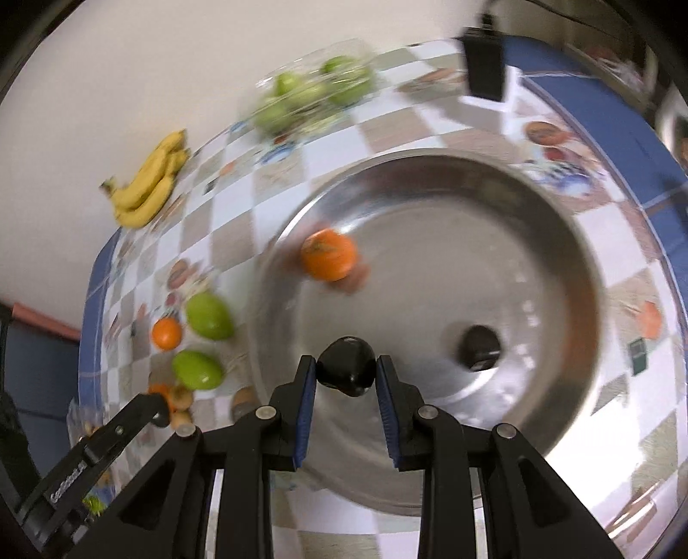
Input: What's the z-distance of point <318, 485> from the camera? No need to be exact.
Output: About 16 cm
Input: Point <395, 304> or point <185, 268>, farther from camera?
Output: Point <185, 268>
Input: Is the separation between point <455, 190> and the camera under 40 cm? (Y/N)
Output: Y
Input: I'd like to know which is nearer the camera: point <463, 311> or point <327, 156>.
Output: Point <463, 311>
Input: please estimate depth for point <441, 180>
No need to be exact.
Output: About 17 cm
